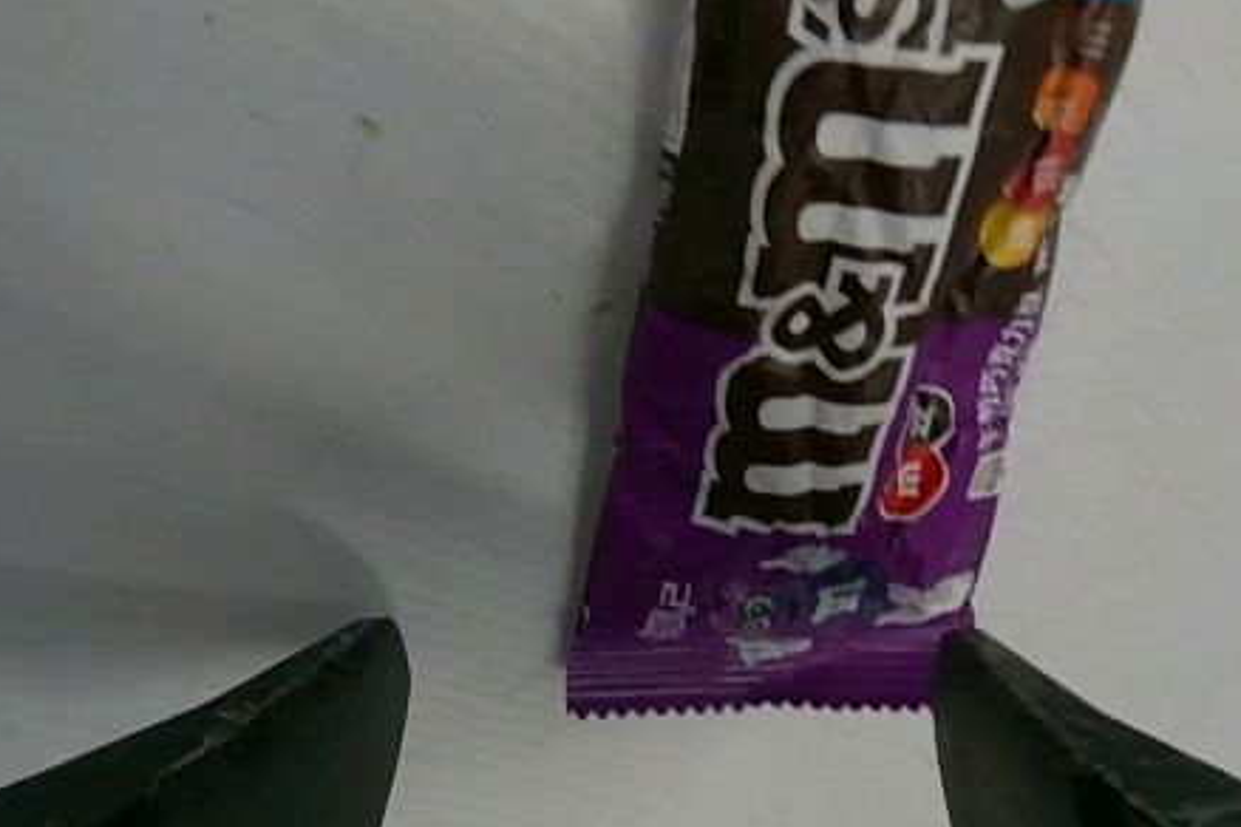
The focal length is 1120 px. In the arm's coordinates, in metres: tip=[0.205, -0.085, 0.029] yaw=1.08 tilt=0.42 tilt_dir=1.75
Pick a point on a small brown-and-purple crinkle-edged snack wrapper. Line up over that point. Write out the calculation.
Small brown-and-purple crinkle-edged snack wrapper: at (916, 4)
Spot straight below the gripper: (647, 614)
Gap right in the image ≈ 0.026 m
Gap up in the image ≈ 0.079 m
Image right, in the arm's axes = (cos(yaw), sin(yaw)) = (cos(1.08), sin(1.08)) = (0.471, 0.882)
Image up, in the arm's axes = (-sin(yaw), cos(yaw)) = (-0.882, 0.471)
Move = gap right × image right + gap up × image up = 0.026 × (0.471, 0.882) + 0.079 × (-0.882, 0.471) = (-0.057, 0.060) m
Target = tip + move = (0.205, -0.085) + (-0.057, 0.060) = (0.148, -0.025) m
Length of the move = √((-0.057)² + 0.060²) = 0.083 m
Lined up to begin with (within 0.02 m)? 0.083 ≥ 0.02, so no
